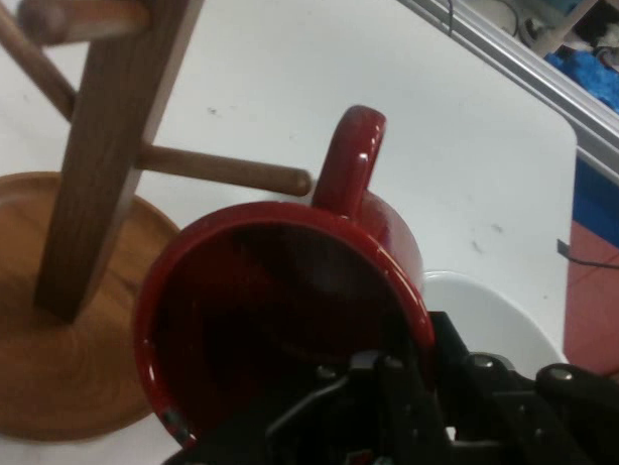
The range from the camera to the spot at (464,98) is 25.3 inches.
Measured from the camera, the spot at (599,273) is 49.5 inches away.
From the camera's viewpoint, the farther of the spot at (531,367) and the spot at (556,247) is the spot at (556,247).
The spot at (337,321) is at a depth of 8.7 inches.
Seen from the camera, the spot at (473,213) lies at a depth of 21.3 inches.
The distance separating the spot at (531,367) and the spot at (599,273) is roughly 38.3 inches.
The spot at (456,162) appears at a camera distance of 22.5 inches.
